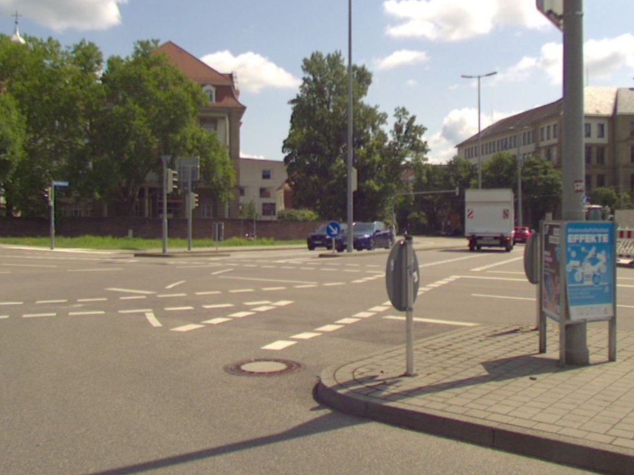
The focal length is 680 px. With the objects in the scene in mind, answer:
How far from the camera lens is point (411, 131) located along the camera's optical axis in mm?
79707

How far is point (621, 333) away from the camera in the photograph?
625 cm

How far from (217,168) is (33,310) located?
56.5 metres

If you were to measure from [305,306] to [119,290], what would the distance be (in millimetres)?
5140

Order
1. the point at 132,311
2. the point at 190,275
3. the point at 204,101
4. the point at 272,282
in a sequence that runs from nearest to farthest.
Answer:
the point at 132,311, the point at 272,282, the point at 190,275, the point at 204,101

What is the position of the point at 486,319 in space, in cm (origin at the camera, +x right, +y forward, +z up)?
(247, 1019, -116)

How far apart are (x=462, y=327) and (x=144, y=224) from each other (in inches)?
2350

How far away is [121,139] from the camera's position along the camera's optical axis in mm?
59912

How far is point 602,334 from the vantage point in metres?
7.90

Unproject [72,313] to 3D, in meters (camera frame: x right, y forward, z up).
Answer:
(-4.04, 11.24, -1.22)

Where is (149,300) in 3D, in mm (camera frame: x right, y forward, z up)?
(-3140, 12824, -1148)

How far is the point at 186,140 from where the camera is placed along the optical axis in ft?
205

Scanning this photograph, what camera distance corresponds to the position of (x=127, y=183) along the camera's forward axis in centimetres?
6713

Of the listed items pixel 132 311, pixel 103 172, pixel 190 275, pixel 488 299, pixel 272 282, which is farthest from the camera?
pixel 103 172

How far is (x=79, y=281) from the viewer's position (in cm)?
1703

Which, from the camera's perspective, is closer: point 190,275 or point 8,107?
point 190,275

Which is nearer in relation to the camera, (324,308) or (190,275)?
(324,308)

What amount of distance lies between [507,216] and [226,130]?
5029 cm

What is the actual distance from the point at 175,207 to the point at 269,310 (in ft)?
223

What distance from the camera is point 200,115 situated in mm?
67391

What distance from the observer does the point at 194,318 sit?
10609 millimetres

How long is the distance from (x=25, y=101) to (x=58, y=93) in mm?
4448

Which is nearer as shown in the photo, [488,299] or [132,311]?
[132,311]
